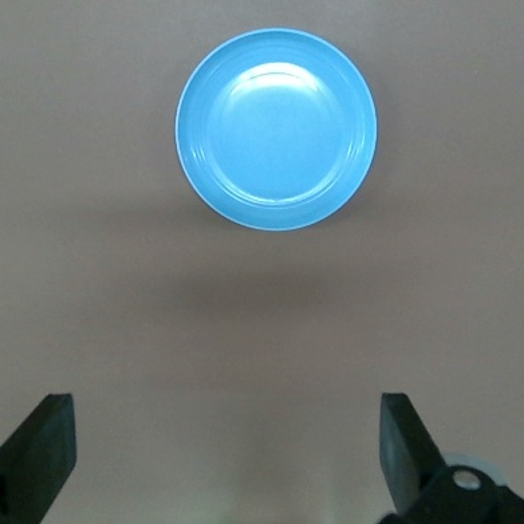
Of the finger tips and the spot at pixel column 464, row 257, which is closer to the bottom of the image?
the finger tips
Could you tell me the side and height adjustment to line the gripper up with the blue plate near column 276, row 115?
2.5 cm to the right; 12.3 cm up
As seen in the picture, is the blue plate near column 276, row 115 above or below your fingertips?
above
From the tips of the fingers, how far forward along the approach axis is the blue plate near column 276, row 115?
37.1 cm
